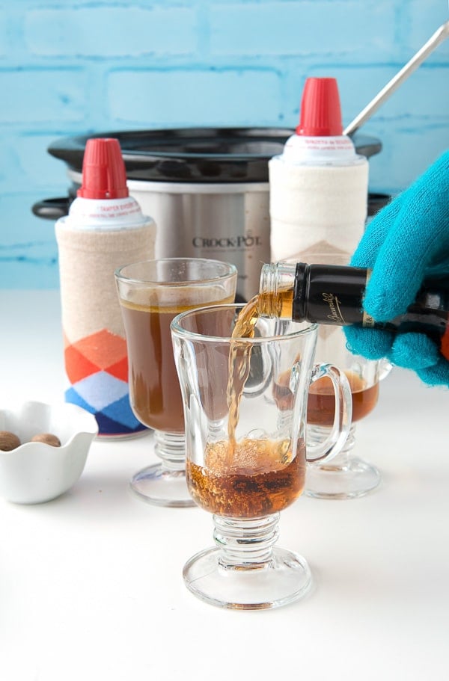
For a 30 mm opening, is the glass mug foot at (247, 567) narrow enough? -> No
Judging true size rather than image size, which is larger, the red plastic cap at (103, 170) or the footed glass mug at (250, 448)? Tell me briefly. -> The footed glass mug is the bigger object.
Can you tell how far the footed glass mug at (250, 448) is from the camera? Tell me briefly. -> Around 744 mm.
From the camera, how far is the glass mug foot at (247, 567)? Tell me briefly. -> 758 mm from the camera.
